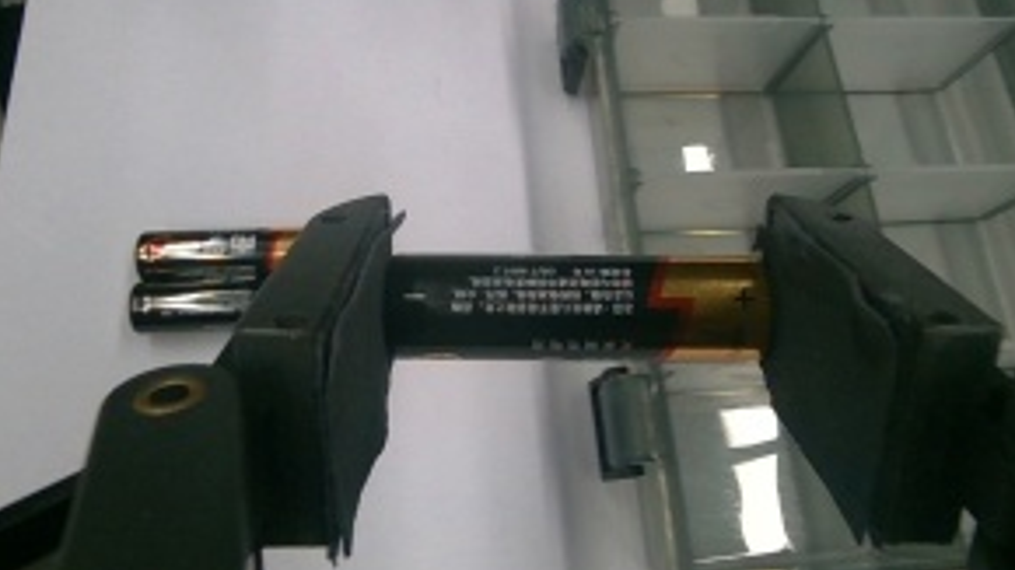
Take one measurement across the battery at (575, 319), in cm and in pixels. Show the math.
Actual span ≈ 1.1 cm
Opposite edges: (575, 257), (575, 358)
Apparent span = 358 − 257 = 101 px
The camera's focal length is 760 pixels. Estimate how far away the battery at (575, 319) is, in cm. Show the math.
Depth = focal length × actual span ÷ apparent span = 760 × 1.1 ÷ 101 = 8.3 cm
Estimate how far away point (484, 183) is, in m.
0.237
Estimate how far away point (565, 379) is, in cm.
21.7
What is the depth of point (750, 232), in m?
0.237
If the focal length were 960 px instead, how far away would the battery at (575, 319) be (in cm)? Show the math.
Depth = focal length × actual span ÷ apparent span = 960 × 1.1 ÷ 101 = 10.5 cm
